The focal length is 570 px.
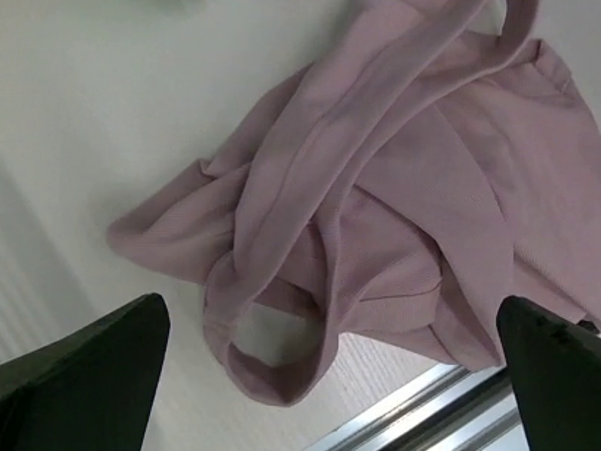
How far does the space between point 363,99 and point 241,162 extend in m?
0.08

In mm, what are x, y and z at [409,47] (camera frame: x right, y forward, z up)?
(59, 308, 97)

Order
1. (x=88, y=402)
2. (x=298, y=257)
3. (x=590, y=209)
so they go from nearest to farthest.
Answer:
(x=88, y=402) < (x=298, y=257) < (x=590, y=209)

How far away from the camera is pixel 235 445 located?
1.046 feet

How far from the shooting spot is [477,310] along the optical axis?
0.957ft

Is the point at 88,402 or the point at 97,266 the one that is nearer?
the point at 88,402

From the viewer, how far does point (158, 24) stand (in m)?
0.34

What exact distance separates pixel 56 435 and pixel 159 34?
0.28 m

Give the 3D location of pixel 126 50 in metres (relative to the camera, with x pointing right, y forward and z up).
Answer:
(-0.099, 0.334, 0.100)

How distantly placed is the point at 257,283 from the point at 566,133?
0.20 m

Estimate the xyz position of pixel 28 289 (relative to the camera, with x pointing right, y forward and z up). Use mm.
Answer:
(-146, 316, -35)

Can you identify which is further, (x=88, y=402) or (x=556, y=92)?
(x=556, y=92)

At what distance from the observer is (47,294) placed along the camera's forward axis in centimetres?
31.7

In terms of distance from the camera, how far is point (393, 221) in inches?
11.21

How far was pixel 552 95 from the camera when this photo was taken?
13.24 inches

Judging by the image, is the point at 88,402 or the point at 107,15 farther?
the point at 107,15

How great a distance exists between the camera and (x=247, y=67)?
340 mm

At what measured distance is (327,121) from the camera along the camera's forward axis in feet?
0.94

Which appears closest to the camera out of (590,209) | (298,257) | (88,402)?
(88,402)

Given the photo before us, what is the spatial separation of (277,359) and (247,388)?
0.132ft

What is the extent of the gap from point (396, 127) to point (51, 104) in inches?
7.52

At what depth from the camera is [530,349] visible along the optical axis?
0.419 ft

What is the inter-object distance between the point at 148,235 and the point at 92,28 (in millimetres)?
127
